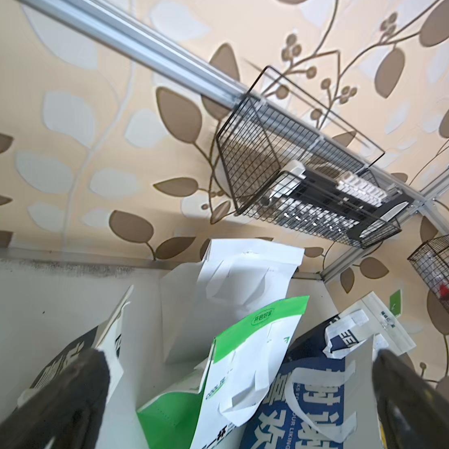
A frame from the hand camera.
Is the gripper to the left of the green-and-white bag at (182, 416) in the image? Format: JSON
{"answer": false}
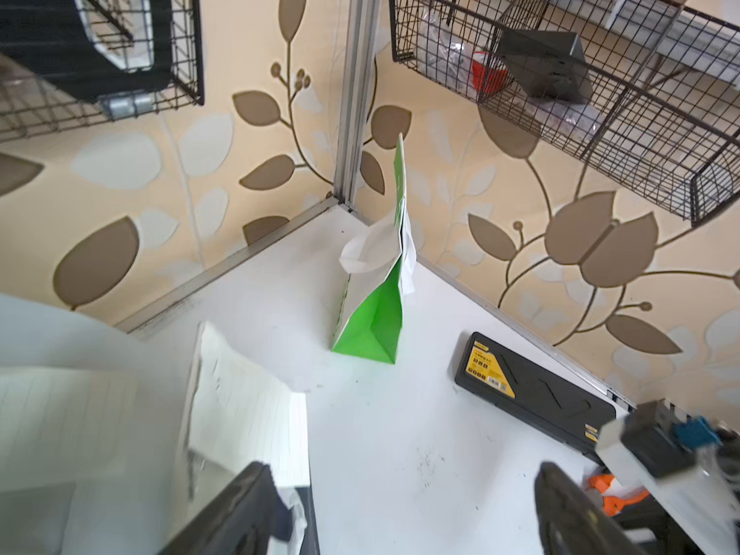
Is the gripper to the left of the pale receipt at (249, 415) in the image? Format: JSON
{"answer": false}
